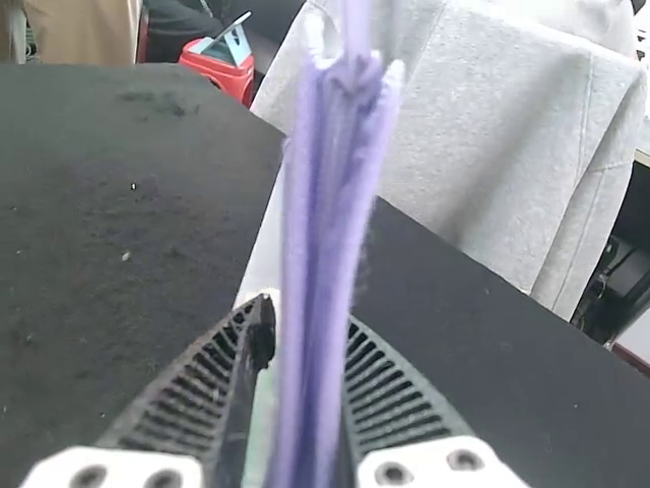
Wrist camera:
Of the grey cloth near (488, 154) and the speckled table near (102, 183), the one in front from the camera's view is the speckled table.
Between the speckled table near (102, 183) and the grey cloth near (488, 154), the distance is 47.4 centimetres.
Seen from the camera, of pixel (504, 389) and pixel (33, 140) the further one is pixel (33, 140).
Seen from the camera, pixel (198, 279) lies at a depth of 35.2 centimetres.
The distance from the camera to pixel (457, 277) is 43.5 centimetres.
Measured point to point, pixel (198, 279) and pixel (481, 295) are 25.4 centimetres apart.
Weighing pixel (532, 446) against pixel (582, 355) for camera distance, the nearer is pixel (532, 446).
